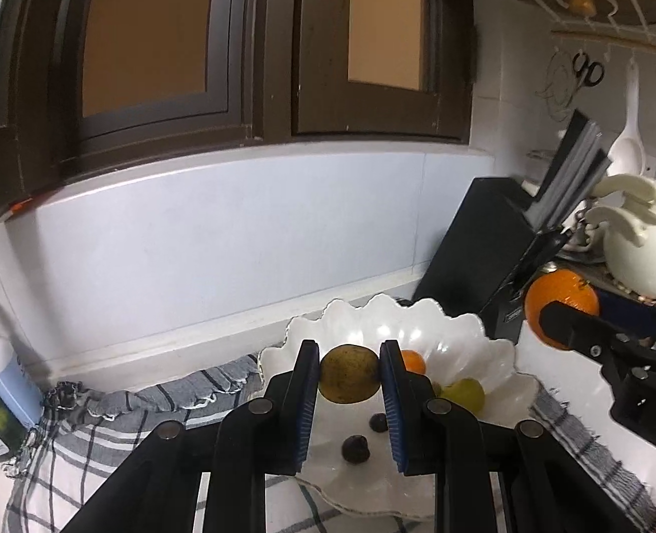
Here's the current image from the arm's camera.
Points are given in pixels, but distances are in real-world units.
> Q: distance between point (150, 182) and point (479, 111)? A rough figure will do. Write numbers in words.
Five hundred fifty-seven millimetres.
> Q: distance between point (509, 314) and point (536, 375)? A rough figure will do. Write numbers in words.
One hundred three millimetres.
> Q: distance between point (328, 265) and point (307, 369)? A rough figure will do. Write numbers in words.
Three hundred nineteen millimetres.
